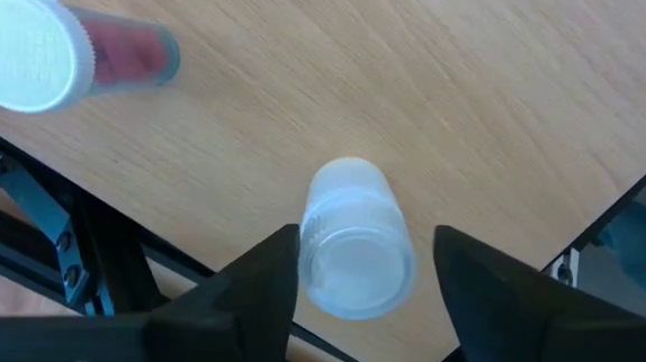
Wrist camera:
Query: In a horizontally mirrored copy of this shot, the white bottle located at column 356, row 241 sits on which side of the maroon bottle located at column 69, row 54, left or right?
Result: Left.
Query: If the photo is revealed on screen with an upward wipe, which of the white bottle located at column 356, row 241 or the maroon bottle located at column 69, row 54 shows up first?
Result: The white bottle.
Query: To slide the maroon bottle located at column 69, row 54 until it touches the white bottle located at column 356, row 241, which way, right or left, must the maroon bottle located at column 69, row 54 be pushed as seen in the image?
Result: Right.
